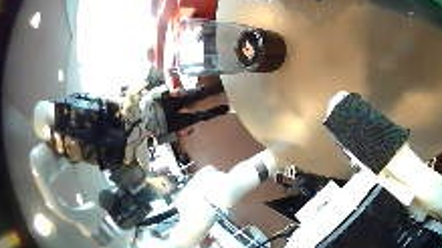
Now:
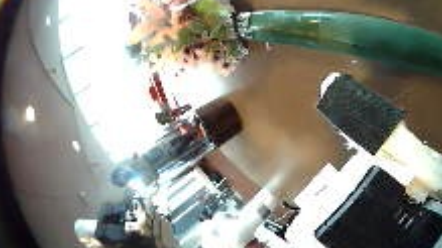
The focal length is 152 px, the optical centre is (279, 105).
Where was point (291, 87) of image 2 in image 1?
[361, 22]
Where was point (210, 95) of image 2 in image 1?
hidden
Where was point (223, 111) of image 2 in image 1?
[275, 39]
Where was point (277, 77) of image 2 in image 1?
[351, 13]
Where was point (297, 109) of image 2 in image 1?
[360, 41]
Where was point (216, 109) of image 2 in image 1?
[270, 35]
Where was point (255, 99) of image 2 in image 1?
[317, 32]
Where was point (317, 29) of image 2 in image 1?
out of view
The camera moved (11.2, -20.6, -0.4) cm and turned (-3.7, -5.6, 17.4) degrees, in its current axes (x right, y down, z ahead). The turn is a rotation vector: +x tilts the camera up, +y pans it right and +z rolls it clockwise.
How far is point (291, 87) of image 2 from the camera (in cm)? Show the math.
Same point in image 1: (361, 22)
Lens distortion: too large to triangulate
Depth ≈ 24.3 cm
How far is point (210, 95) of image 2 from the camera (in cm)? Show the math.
Same point in image 1: hidden, so can't triangulate
Depth ≈ 45.3 cm
